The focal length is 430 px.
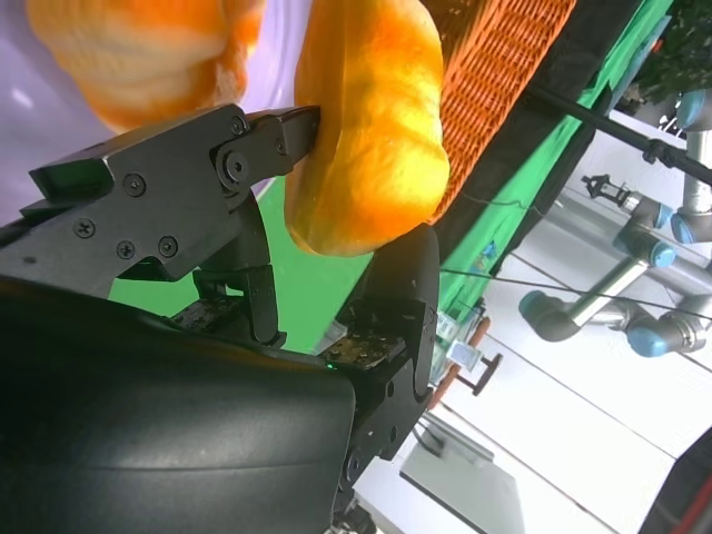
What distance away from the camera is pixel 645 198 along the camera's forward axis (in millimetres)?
1328

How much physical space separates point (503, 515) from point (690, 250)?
1.112 m

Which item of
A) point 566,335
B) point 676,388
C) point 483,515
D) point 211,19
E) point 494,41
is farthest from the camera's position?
point 676,388

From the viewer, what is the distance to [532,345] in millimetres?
1855

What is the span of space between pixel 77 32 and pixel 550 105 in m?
0.867

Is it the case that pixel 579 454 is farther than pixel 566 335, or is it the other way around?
pixel 579 454

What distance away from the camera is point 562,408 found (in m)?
1.782

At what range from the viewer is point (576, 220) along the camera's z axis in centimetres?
157.7

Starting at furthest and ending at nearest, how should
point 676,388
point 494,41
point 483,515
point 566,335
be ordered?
point 676,388 > point 566,335 > point 483,515 > point 494,41

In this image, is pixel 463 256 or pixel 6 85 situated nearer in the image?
pixel 6 85

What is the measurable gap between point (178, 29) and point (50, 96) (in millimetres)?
62

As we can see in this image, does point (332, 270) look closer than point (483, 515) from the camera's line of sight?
Yes

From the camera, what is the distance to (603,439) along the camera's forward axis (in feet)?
5.692

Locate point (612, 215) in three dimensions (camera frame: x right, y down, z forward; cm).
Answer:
(86.0, -17.4, 147.2)

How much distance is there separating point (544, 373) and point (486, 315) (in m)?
0.339

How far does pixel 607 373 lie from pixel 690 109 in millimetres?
1027

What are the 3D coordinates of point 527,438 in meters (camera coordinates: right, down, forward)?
(0.681, 0.711, 1.763)

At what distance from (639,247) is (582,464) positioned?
94.7cm

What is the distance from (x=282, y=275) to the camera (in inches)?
15.41

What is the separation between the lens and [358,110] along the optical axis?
0.442 feet

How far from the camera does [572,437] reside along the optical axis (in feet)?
5.729

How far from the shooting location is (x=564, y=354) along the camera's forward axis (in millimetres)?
1818

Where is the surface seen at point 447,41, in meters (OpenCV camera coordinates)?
(0.048, -0.126, 0.240)
